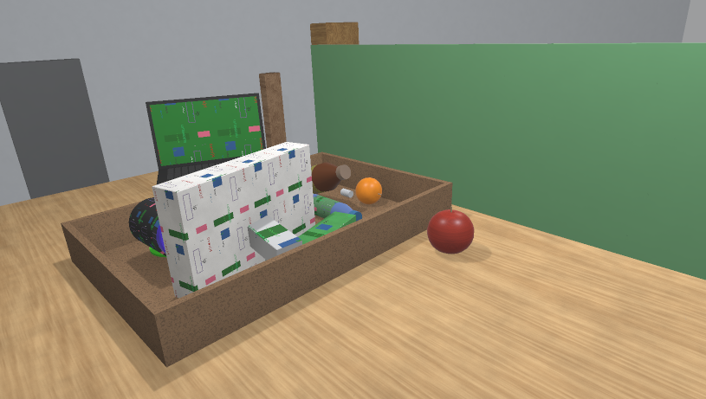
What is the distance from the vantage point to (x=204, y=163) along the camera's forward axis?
4.417 ft

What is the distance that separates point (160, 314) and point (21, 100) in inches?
89.71

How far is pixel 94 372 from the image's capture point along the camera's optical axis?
0.54 metres

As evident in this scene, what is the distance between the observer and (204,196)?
2.056 ft

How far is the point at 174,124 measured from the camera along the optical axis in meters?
1.29

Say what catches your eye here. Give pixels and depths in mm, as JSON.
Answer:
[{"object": "box", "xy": [226, 211], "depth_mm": 667}, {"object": "laptop", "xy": [204, 131], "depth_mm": 1325}]

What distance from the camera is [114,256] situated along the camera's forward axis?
81.2 centimetres

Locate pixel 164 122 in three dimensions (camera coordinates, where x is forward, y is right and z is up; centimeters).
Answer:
(128.3, -53.8, 22.0)

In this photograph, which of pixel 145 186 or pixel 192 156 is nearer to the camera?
pixel 145 186

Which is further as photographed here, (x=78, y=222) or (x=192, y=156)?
(x=192, y=156)

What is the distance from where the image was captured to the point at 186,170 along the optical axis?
1.28 meters

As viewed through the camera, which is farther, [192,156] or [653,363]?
[192,156]

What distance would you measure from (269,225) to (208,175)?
0.410 feet

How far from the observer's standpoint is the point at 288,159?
76.5cm

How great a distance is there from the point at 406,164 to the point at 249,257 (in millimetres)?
782

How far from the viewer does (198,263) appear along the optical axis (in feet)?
2.09

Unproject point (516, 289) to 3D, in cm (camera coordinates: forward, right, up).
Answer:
(66.4, 24.3, -13.4)

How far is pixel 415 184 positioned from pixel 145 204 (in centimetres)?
52.3
